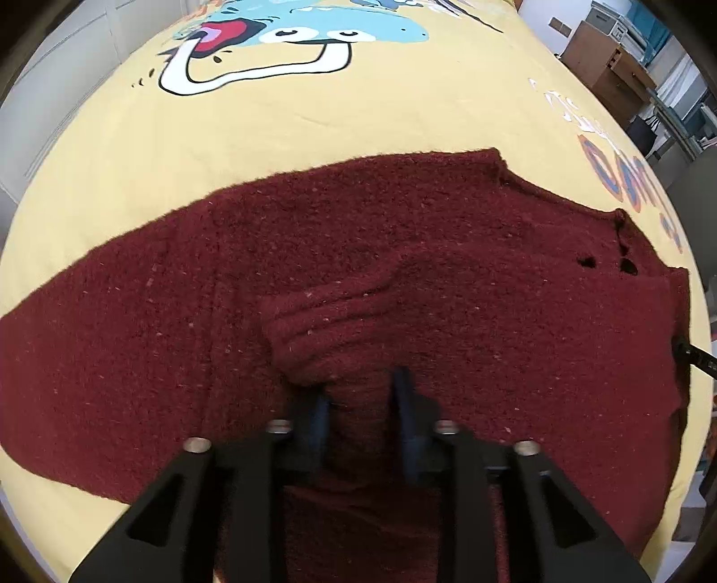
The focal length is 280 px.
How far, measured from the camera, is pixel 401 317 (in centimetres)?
10.9

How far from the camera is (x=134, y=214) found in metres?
0.121

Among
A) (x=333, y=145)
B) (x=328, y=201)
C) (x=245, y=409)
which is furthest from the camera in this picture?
(x=333, y=145)

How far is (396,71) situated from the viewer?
7.28 inches

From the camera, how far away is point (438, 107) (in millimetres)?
168

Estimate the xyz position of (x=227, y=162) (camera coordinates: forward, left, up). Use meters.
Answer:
(0.135, 0.080, 0.084)

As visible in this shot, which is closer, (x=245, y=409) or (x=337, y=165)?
(x=245, y=409)

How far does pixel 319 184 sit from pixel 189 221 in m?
0.063

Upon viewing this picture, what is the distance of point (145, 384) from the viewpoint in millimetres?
89

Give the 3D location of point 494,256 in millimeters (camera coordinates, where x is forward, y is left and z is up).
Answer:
(119, -63, 22)

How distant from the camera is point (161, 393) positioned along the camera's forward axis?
0.089 m

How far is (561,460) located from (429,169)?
16.8 centimetres

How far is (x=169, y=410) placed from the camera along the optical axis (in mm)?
88

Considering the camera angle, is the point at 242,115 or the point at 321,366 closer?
the point at 321,366

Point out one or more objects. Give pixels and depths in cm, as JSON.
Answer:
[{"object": "yellow bedsheet", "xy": [314, 130], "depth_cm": 14.7}, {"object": "dark red knitted sweater", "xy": [403, 251], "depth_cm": 11.2}]

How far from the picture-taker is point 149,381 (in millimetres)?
90

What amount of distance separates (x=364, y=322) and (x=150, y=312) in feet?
0.310

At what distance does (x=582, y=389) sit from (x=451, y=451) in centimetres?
10.6
